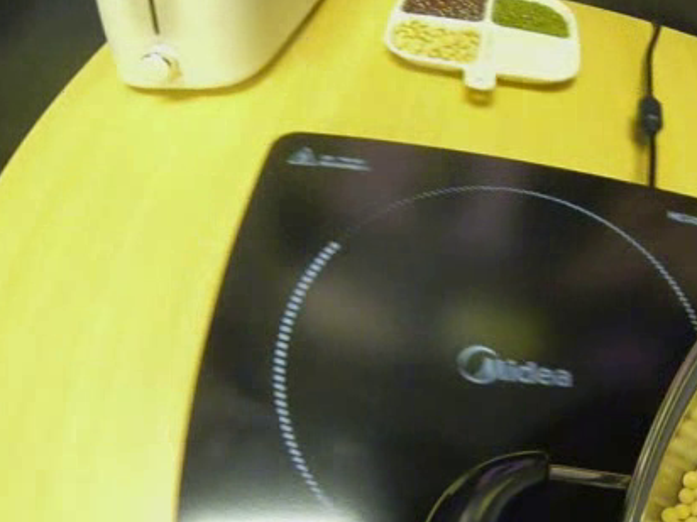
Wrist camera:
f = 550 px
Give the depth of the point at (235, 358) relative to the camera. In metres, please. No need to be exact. around 0.22 metres
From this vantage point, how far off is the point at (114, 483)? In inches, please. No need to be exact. around 9 inches
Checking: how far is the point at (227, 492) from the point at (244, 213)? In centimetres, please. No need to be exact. around 14 centimetres
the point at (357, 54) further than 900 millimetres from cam no
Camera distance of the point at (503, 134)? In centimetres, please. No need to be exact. around 34 centimetres
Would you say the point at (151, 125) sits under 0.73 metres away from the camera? yes
